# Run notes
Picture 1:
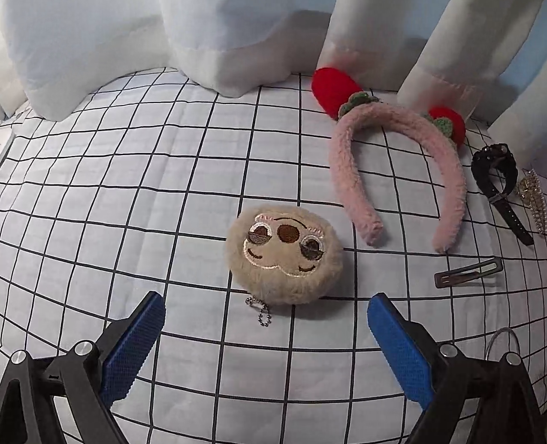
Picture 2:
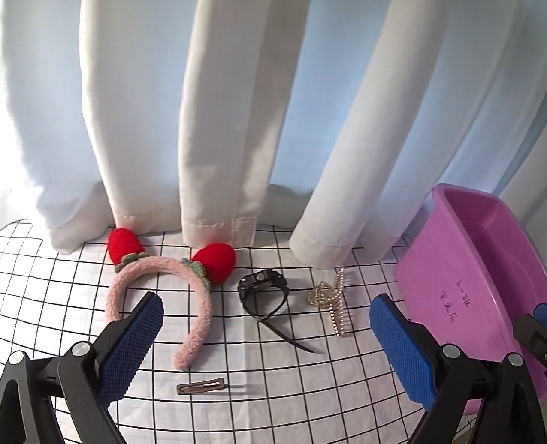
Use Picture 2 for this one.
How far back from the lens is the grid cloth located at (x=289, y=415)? 10.2 in
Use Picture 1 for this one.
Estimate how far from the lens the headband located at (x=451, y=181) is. 8.6 in
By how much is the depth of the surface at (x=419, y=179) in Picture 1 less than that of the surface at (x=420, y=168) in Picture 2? 3.3 in
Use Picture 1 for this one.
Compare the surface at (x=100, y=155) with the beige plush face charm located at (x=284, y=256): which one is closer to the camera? the beige plush face charm located at (x=284, y=256)
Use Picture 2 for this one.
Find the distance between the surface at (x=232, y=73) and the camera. 7.9 in
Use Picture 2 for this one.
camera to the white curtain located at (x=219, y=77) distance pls 7.8 in
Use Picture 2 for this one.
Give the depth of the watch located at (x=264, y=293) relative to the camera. 14.7 in
